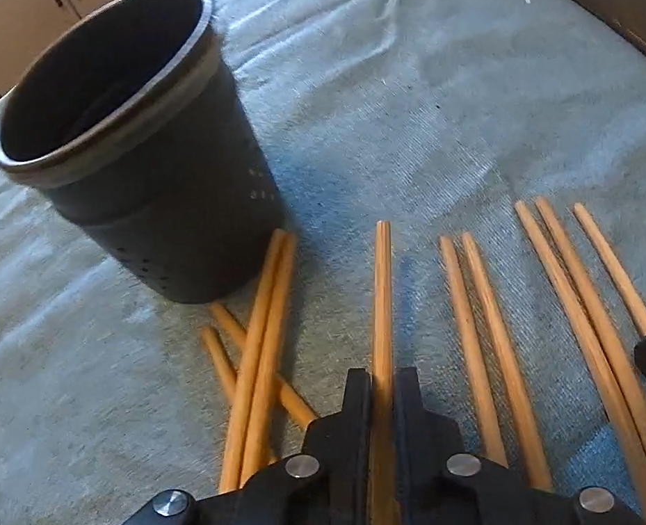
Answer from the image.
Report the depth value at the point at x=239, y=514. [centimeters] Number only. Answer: 6.7
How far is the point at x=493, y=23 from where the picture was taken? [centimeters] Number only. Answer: 22.5
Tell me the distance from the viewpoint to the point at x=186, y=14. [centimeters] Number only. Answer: 11.9
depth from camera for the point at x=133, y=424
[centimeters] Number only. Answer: 15.8
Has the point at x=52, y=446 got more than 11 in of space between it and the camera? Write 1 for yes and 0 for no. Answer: 0
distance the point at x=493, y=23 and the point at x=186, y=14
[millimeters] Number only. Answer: 198
